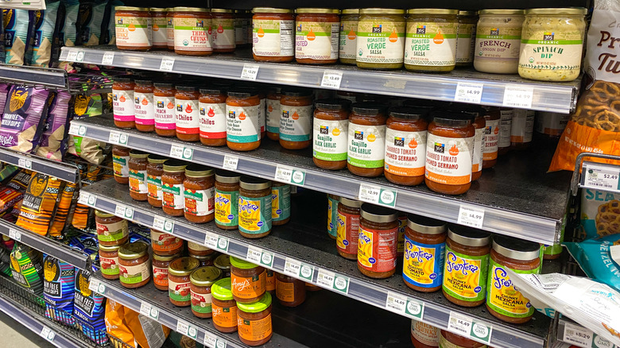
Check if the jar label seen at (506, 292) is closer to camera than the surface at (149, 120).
yes

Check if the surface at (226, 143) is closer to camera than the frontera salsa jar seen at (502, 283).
no

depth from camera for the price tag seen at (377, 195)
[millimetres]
1134 mm

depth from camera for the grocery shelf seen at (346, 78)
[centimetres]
110.9 cm

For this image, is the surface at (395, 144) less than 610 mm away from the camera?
no

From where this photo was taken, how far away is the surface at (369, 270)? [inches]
47.8 in

